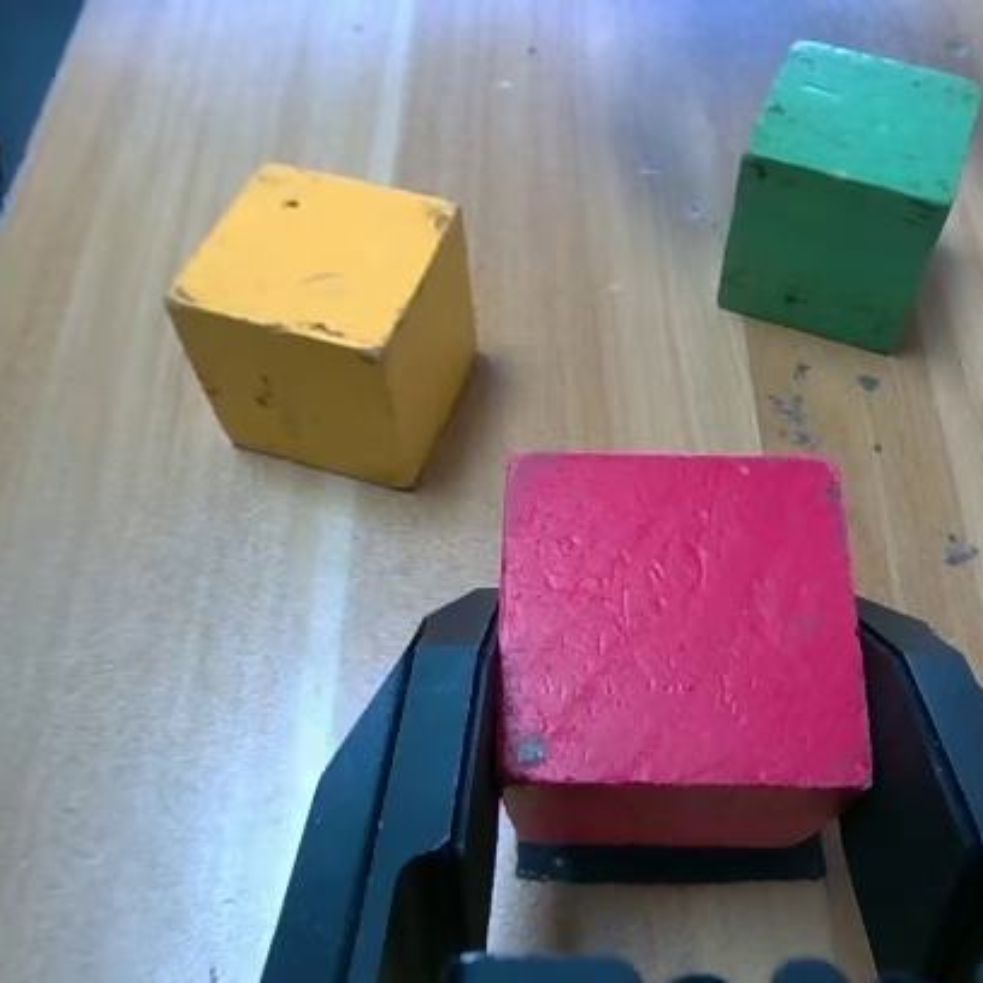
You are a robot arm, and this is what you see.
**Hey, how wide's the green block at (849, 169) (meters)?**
0.040 m, roughly.

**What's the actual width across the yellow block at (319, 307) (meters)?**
About 0.058 m.

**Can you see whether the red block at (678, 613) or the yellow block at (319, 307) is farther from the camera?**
That would be the yellow block.

